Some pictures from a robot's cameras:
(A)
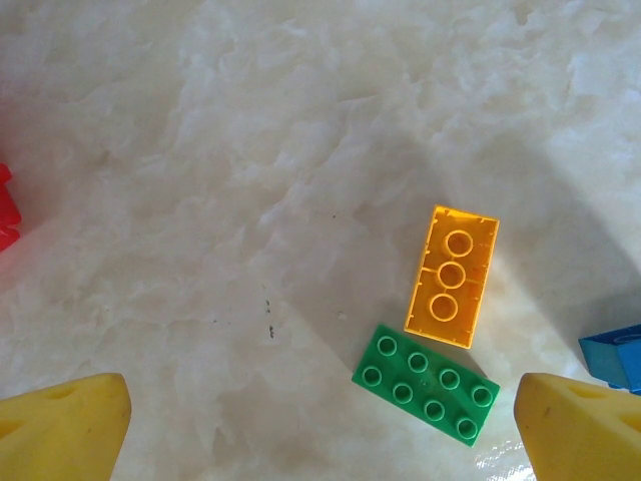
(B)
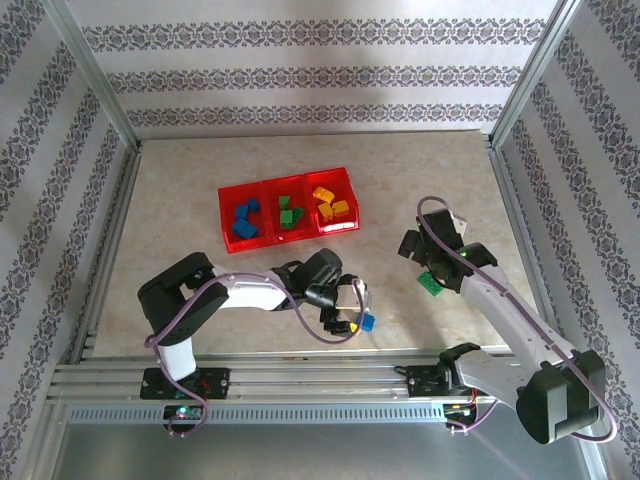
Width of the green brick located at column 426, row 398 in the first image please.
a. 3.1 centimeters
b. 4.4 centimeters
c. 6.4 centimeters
a
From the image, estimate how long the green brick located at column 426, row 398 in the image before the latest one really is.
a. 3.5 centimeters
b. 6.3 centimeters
b
